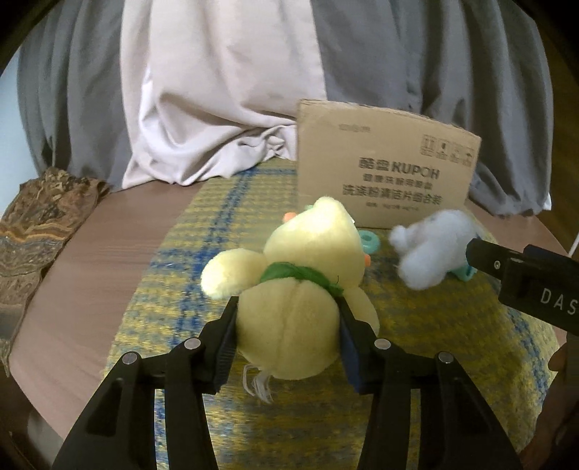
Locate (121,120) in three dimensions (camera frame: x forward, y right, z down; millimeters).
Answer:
(421, -465, -350)

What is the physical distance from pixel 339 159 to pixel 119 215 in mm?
416

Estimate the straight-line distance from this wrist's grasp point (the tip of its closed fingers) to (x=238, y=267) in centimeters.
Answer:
3.6

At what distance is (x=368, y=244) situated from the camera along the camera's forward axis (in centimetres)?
23.7

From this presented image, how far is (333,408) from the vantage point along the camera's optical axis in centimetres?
12.1

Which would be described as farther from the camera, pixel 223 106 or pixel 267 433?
pixel 223 106

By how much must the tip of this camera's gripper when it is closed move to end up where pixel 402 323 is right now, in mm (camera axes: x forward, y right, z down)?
(41, 103, 35)

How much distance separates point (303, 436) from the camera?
0.106 m

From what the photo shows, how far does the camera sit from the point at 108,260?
0.826ft

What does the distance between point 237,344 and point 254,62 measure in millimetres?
479

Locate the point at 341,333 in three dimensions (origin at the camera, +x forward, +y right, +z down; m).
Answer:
(0.095, 0.025, 0.040)

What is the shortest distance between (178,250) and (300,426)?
0.234m

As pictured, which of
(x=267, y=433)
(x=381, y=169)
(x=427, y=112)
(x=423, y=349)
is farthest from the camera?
(x=427, y=112)

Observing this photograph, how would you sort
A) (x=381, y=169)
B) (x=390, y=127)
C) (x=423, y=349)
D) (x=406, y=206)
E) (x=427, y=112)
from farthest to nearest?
1. (x=427, y=112)
2. (x=406, y=206)
3. (x=381, y=169)
4. (x=390, y=127)
5. (x=423, y=349)

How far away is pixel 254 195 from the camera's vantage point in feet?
1.188

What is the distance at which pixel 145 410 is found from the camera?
0.046 m

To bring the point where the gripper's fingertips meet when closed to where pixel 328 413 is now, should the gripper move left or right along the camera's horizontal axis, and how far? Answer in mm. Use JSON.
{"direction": "right", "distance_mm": 29}

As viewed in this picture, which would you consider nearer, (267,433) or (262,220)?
(267,433)

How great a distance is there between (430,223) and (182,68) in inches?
17.33

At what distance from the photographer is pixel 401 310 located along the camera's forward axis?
0.182 meters

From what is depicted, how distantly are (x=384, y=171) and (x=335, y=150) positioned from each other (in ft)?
0.203

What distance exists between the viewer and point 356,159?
22.0cm

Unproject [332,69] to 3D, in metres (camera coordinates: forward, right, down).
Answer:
(0.384, 0.102, -0.400)

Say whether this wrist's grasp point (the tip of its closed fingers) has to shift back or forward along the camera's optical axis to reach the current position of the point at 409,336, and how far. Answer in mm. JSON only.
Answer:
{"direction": "forward", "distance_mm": 30}

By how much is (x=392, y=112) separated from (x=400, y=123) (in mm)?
15

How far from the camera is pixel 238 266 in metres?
0.131

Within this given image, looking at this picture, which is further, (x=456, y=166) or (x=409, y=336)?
(x=456, y=166)
